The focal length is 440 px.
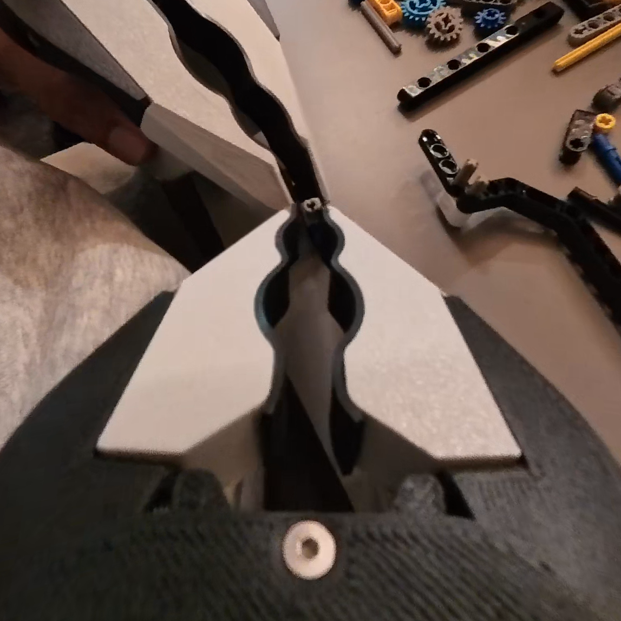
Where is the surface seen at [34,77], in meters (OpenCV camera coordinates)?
(-0.103, -0.087, 0.150)

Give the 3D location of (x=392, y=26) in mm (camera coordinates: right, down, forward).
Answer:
(41, -144, 201)

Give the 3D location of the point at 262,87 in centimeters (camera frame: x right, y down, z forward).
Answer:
(-1.7, -8.0, 14.4)

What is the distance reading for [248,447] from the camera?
7.4 cm

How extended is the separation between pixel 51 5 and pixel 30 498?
0.426ft

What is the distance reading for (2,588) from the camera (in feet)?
0.18

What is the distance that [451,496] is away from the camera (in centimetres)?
6.5

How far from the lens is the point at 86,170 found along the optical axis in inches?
8.09

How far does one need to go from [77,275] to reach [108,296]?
1.5cm

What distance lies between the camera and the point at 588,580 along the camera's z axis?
0.06 m

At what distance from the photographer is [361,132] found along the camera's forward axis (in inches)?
7.25

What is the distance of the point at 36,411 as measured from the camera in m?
0.07

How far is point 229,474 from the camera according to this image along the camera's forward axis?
7.5cm

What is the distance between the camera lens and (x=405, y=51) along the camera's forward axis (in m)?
0.20
